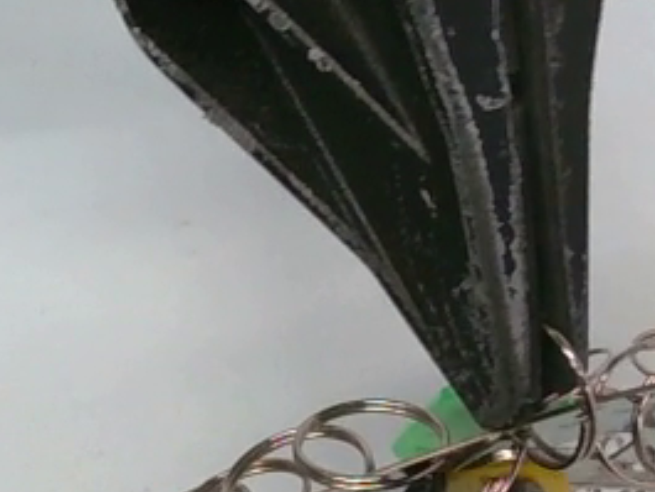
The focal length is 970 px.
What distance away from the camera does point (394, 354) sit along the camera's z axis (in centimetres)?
41.3

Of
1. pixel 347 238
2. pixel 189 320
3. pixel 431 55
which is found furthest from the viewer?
pixel 189 320

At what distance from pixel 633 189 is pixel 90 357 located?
0.261m

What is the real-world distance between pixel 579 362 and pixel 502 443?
0.016 m

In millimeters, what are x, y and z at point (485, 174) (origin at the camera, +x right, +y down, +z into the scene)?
(18, -8, 113)

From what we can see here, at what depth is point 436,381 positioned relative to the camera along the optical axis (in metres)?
0.408

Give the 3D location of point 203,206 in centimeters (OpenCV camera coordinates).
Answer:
(-5.2, -1.6, 44.4)

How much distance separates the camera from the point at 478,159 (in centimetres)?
11.2

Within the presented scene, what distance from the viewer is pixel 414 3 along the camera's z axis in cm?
10.5

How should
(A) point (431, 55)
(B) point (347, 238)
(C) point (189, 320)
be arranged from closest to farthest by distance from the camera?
(A) point (431, 55) < (B) point (347, 238) < (C) point (189, 320)

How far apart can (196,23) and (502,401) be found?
0.068m

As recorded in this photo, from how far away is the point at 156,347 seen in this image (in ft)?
1.341

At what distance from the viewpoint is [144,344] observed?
1.343 ft

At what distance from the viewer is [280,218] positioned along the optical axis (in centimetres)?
44.2

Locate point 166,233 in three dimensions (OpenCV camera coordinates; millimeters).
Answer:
(-67, -4, 435)

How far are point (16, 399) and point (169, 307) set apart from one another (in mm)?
69

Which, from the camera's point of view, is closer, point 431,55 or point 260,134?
point 431,55

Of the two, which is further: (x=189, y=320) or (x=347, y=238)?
(x=189, y=320)

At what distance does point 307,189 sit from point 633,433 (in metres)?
0.063

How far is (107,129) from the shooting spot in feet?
1.509

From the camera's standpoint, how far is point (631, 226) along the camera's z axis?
0.453 metres

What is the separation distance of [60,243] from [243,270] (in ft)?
0.249
